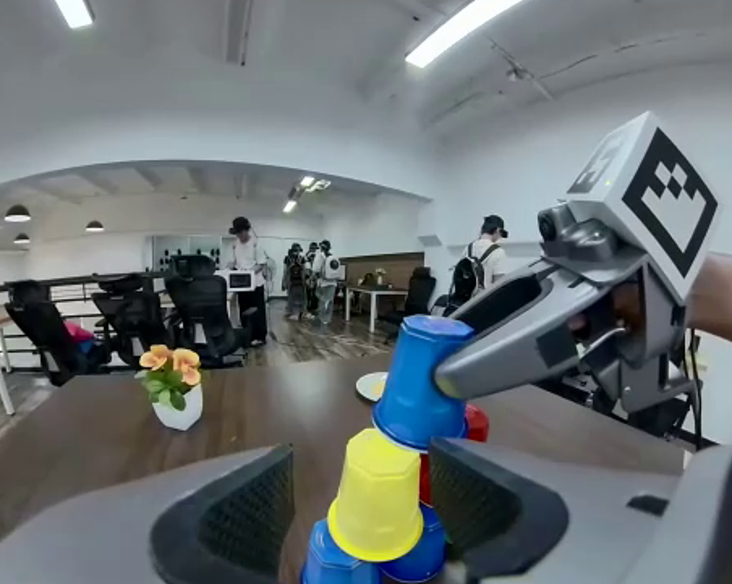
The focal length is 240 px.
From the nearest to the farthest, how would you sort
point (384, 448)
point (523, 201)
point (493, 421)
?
point (384, 448) < point (493, 421) < point (523, 201)

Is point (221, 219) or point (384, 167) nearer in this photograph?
point (384, 167)

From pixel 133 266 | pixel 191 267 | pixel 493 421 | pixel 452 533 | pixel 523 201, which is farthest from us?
pixel 133 266

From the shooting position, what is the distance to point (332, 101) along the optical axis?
254.0cm

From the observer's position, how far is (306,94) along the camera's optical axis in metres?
2.402

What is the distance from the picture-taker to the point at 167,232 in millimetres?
4074

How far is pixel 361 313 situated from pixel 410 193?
2692 mm

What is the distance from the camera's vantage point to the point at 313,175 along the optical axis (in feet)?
8.762

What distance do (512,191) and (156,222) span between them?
5.972 m

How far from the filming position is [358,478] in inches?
4.68

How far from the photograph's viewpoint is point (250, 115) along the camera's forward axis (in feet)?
7.151

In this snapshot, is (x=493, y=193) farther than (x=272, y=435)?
Yes

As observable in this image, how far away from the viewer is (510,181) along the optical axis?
239.8 cm

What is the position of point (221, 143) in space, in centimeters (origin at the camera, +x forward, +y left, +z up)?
(209.5, 144.1, 155.4)

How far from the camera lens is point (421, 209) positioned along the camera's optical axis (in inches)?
137.31

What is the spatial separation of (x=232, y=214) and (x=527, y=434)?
18.438 feet

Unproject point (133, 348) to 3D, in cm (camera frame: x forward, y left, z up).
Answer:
(132.2, 168.5, -36.7)

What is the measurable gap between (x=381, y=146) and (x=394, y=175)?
398 mm

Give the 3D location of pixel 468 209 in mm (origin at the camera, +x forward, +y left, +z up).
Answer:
(2910, -1280, 1050)

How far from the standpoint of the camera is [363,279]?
195.40 inches

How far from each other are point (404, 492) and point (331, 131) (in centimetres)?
317.9

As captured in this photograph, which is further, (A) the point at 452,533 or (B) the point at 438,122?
(B) the point at 438,122

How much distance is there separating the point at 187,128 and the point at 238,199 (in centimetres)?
291.6
